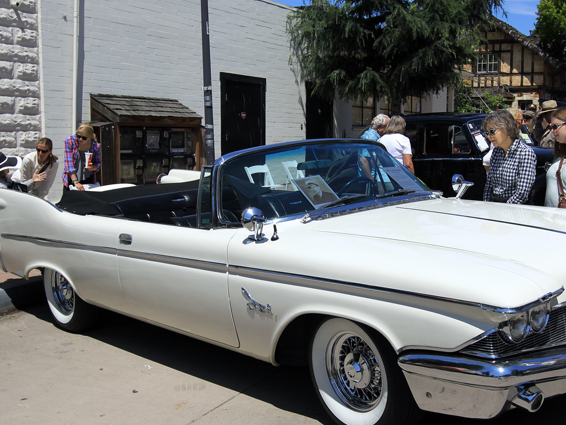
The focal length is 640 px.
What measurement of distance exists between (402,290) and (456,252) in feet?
1.16

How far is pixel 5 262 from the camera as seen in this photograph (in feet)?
19.0

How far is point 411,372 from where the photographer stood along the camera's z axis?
276 cm

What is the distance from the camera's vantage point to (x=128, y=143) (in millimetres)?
10554

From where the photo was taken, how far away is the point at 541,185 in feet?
21.9

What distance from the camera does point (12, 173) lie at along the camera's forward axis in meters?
7.14

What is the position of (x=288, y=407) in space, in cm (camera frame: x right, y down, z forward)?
(3, 116, 376)

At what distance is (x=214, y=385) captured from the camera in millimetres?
4186

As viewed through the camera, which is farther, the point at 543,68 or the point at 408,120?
the point at 543,68

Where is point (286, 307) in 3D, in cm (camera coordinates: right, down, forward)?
(2, 50, 333)

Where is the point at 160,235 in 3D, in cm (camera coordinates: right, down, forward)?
(-79, 15, 417)

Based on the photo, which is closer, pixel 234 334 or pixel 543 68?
pixel 234 334

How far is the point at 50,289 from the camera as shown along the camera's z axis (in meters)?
5.54

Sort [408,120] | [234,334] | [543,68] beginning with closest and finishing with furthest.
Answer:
[234,334], [408,120], [543,68]

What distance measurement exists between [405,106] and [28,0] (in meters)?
13.1

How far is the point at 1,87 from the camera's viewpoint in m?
9.29

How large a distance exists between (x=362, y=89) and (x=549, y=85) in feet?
91.5

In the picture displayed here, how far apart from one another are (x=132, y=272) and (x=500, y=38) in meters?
37.2

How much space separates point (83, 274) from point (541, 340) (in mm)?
3373

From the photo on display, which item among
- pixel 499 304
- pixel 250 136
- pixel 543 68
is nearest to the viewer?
pixel 499 304

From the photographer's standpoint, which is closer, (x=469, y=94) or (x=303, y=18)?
(x=303, y=18)

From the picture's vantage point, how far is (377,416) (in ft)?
10.2

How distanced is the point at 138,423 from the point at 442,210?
2.25 metres
